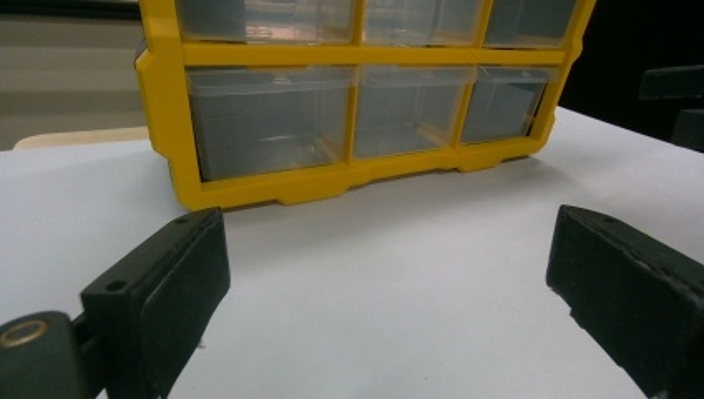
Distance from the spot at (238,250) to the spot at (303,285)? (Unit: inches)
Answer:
Straight line: 2.1 inches.
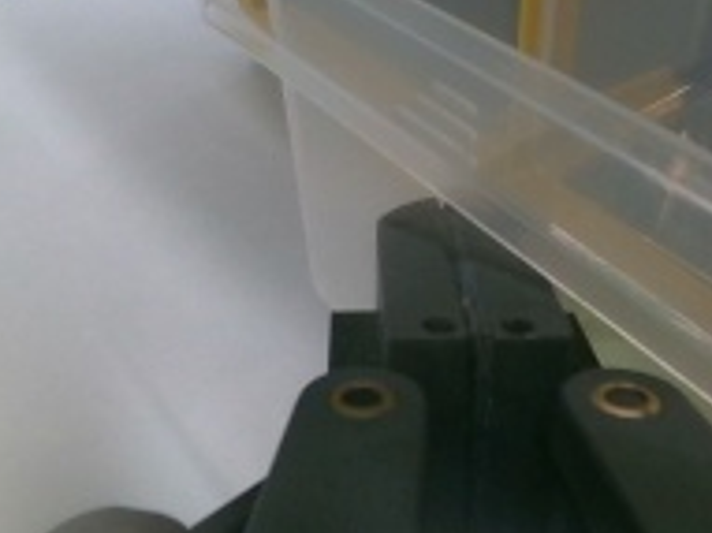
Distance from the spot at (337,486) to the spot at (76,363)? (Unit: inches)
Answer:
Straight line: 5.9 inches.
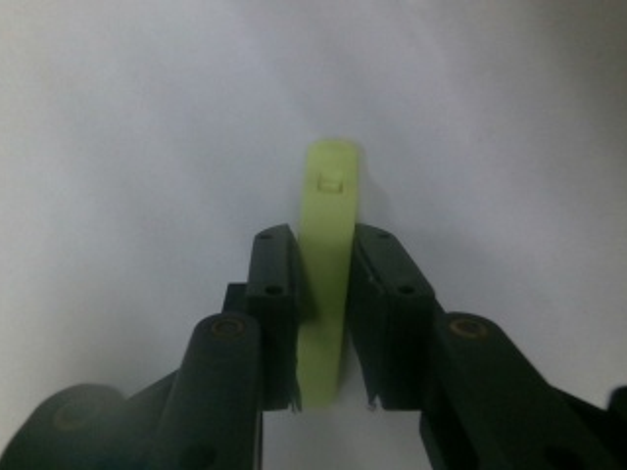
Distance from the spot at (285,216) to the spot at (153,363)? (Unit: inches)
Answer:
Straight line: 2.3 inches.
